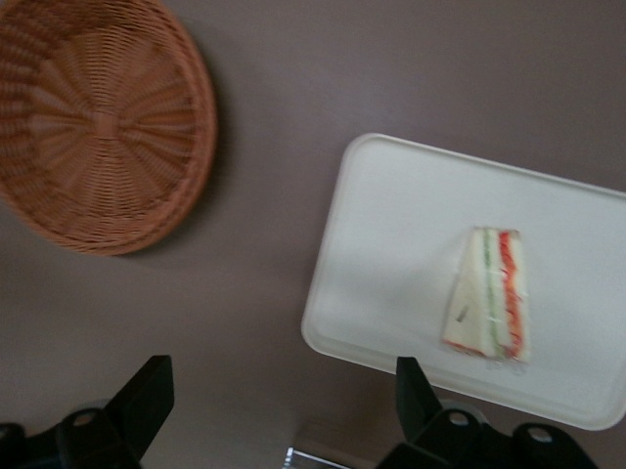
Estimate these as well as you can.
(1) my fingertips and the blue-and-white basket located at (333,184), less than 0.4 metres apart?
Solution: not in view
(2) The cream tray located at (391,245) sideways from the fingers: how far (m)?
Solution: right: 0.101
